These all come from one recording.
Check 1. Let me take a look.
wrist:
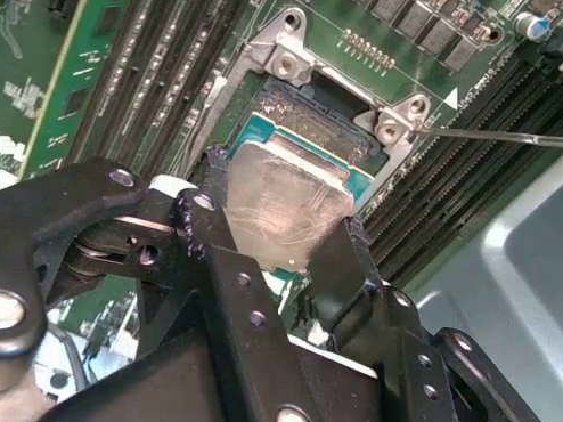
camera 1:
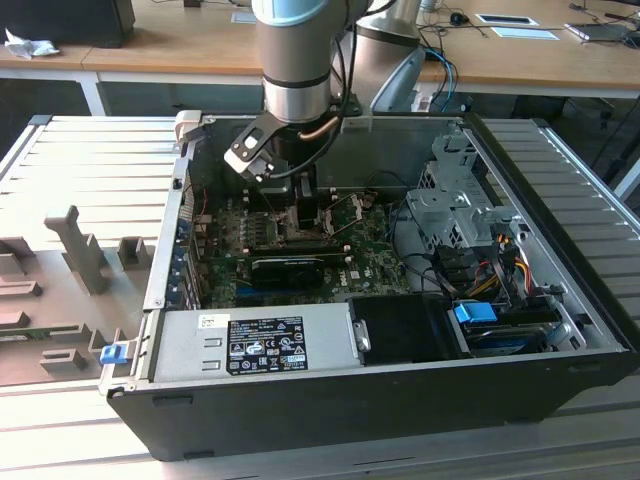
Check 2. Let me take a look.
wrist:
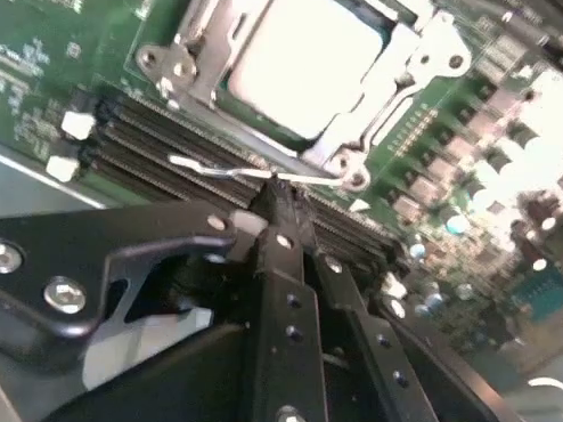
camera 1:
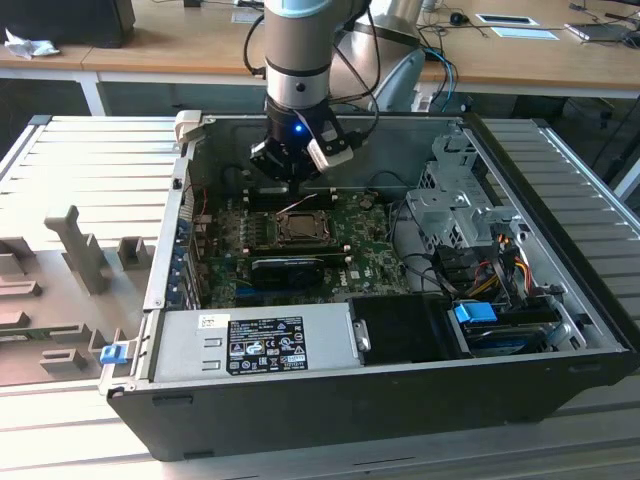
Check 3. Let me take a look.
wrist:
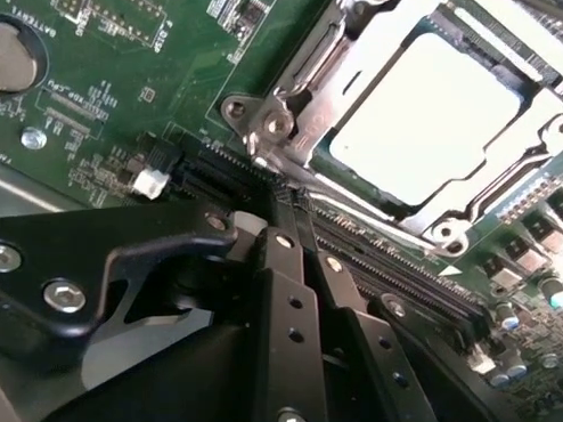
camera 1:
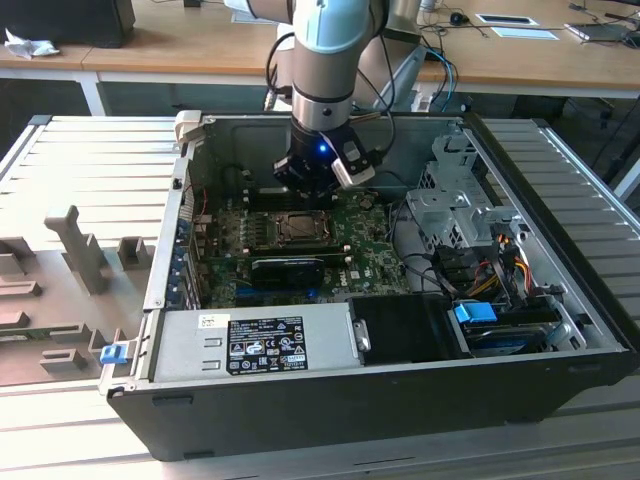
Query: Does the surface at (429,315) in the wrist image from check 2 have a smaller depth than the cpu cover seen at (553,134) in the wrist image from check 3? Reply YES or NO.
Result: NO
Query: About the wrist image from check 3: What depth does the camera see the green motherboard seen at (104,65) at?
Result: Around 0.134 metres
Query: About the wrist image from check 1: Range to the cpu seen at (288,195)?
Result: Around 0.145 metres
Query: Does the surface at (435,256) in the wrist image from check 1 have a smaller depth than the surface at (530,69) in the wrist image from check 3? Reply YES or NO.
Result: NO
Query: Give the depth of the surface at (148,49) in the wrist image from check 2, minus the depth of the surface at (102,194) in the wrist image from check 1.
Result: 0.069 metres
